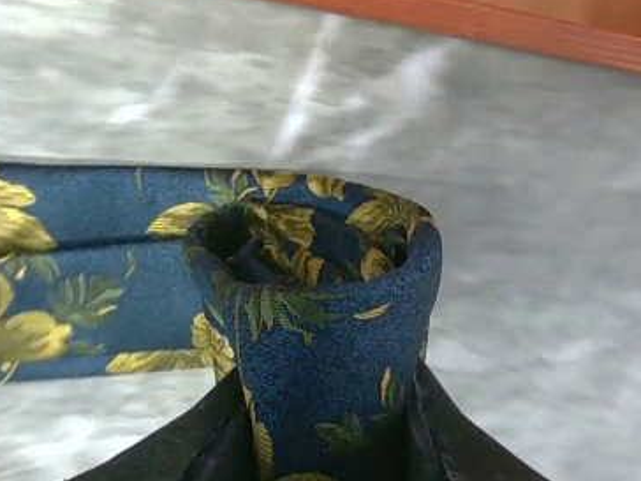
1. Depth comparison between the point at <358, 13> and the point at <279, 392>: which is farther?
The point at <358, 13>.
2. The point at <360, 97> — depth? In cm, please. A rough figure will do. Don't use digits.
Nineteen centimetres.
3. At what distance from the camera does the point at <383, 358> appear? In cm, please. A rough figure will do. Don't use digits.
Eleven centimetres.
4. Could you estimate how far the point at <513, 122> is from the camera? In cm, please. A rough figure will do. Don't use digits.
Twenty centimetres.
